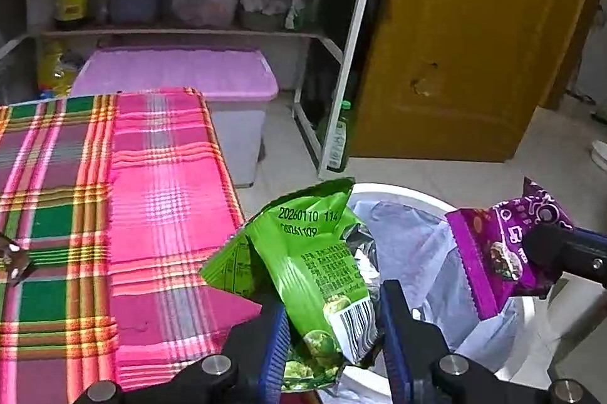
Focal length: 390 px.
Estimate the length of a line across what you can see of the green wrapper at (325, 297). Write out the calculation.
Real size ≈ 5.6 cm
Edges: (262, 209), (365, 352)
Size in the image = √((365 - 262)² + (352 - 209)²) = 176 px
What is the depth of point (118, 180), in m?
0.289
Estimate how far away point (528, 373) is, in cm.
78.6
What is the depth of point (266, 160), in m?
1.248
